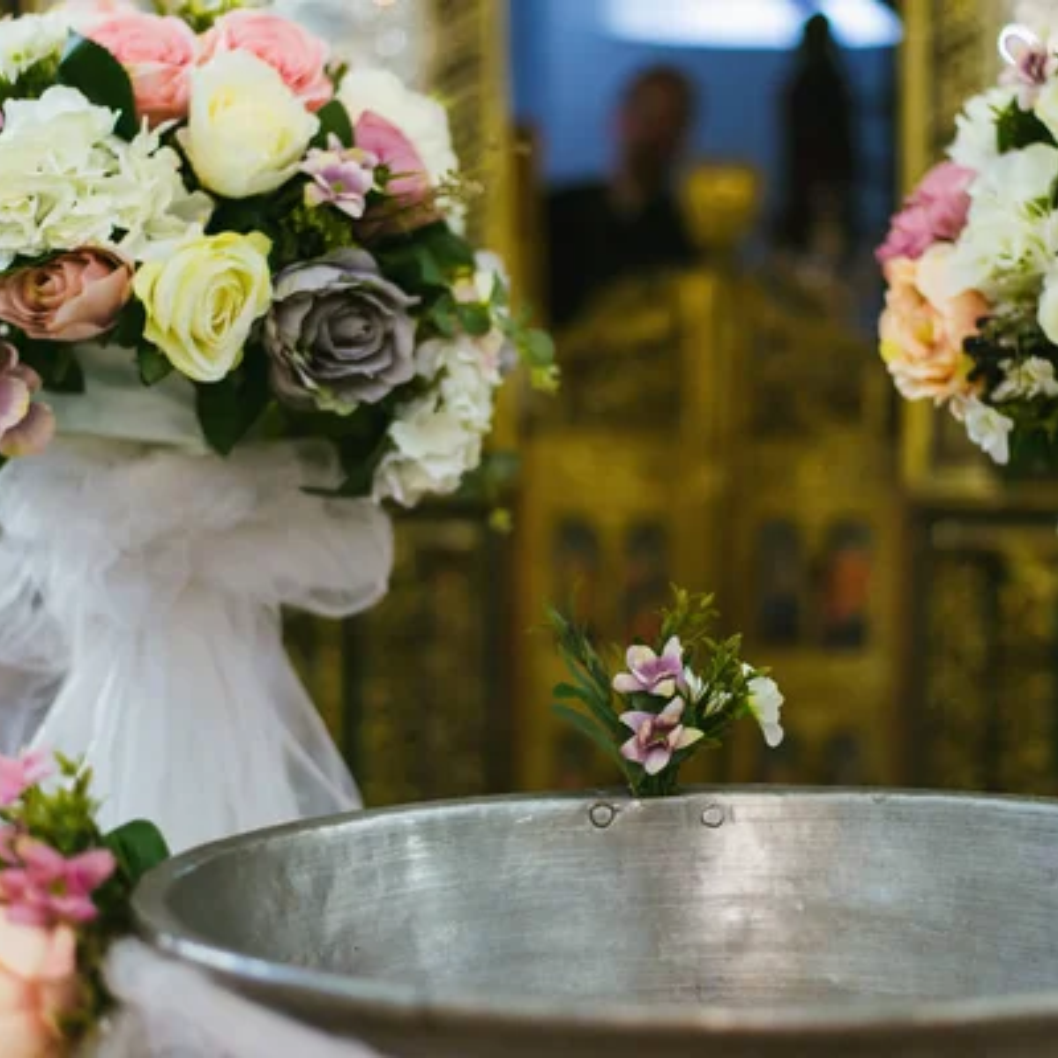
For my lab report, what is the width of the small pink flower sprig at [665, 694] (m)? Approximately 0.111 m.
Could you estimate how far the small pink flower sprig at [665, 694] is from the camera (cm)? Approximately 175.4 cm.
